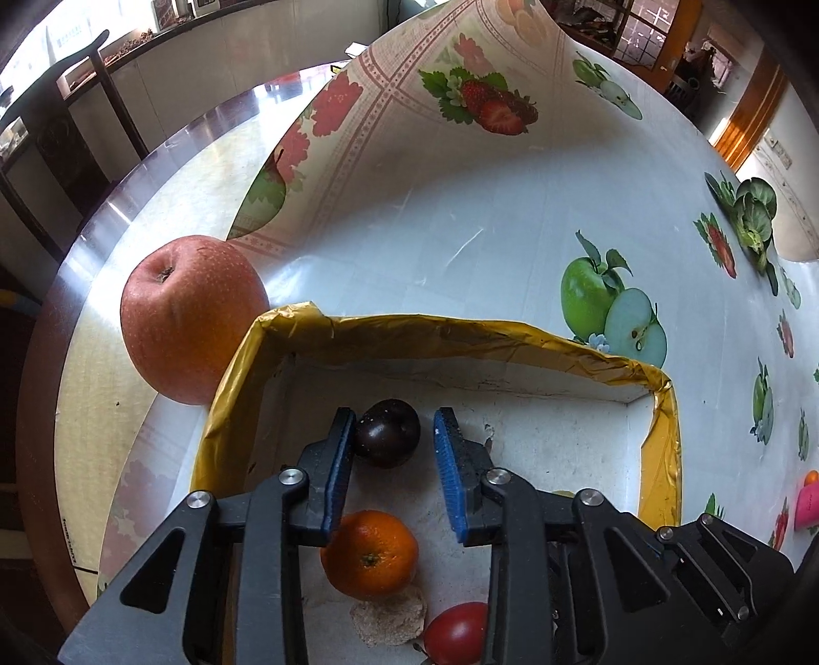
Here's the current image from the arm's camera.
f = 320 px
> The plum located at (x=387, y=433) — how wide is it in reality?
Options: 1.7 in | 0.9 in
0.9 in
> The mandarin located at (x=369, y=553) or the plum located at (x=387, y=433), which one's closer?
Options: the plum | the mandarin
the mandarin
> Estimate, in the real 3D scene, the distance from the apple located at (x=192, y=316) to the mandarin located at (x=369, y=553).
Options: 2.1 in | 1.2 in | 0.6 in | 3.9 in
3.9 in
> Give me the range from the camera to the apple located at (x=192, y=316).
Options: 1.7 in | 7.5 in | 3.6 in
3.6 in
